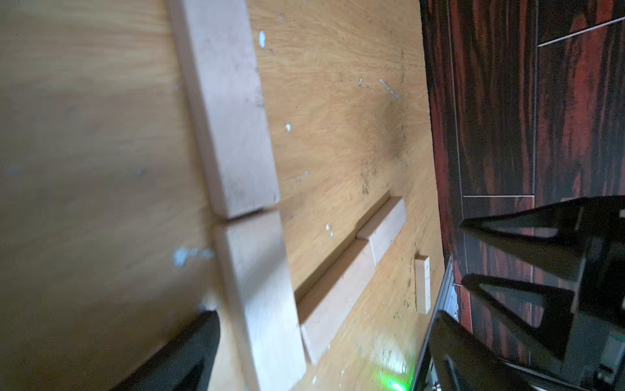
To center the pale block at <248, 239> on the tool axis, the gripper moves 3.2 centimeters to the left and 2.8 centimeters up.
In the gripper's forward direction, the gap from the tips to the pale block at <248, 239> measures 1.8 centimeters.
